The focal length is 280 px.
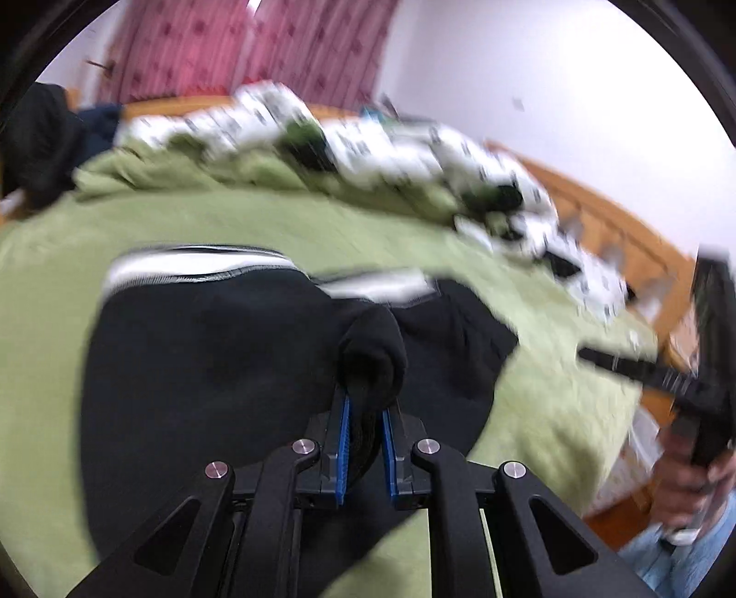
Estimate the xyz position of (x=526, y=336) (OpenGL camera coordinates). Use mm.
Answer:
(260, -27, -398)

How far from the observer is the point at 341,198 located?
708 mm

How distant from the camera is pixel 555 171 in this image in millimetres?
994

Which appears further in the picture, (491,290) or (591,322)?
(591,322)

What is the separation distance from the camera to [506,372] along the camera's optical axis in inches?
12.39

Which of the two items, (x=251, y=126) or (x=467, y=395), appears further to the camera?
(x=251, y=126)

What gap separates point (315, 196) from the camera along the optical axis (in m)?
0.701

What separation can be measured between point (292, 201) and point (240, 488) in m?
0.665

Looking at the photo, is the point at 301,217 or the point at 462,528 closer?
the point at 462,528

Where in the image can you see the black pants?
(207, 368)

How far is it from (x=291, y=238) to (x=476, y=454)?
41.5 centimetres

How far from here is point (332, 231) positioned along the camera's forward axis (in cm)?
52.4

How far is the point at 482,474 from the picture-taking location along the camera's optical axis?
6.8cm

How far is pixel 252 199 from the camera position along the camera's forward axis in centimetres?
57.9

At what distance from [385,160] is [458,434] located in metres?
0.627

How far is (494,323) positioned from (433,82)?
2.276 meters

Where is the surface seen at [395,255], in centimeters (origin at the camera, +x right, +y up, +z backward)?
(5.8, 11.6, -50.8)

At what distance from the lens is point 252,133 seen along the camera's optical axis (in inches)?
22.19
